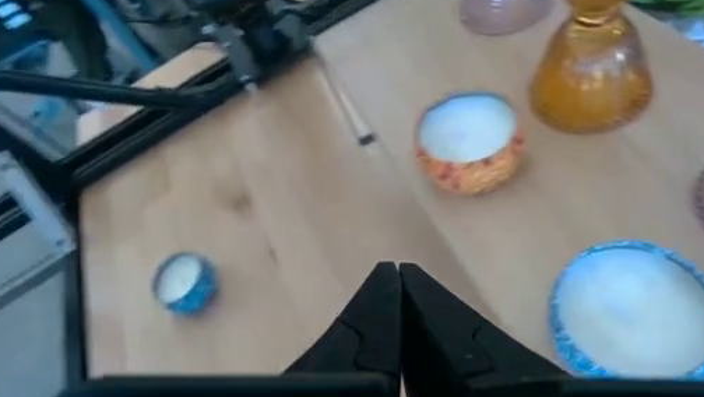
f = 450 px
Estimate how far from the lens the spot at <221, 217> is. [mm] 538 mm.
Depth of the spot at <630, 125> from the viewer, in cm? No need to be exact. 26 cm.
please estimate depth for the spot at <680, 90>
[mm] 261 mm.
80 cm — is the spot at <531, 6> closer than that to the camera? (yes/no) Yes.
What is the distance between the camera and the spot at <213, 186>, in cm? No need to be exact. 57 cm.
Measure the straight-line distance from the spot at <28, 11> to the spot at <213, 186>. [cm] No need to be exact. 161 cm.
